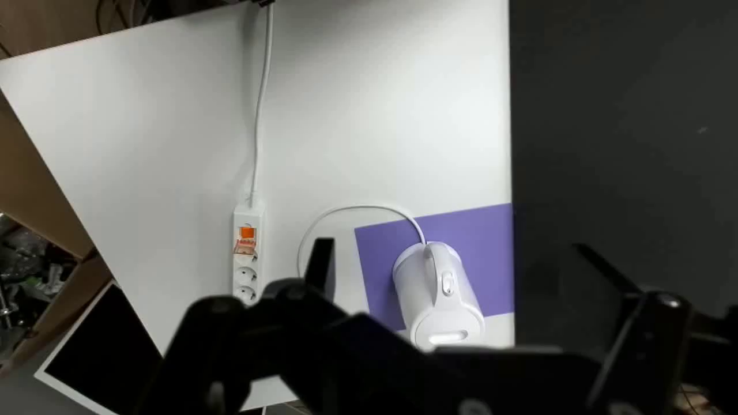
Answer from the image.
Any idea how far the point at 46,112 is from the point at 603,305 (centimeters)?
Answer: About 78.7 centimeters.
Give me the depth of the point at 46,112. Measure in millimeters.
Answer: Looks like 648 millimeters.
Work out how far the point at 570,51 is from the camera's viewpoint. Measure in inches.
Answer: Roughly 25.8 inches.
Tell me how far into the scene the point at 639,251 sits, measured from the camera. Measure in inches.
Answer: That's 32.6 inches.
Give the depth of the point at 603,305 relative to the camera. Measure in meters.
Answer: Maybe 0.133 meters.
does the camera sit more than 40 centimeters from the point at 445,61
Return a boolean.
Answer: true
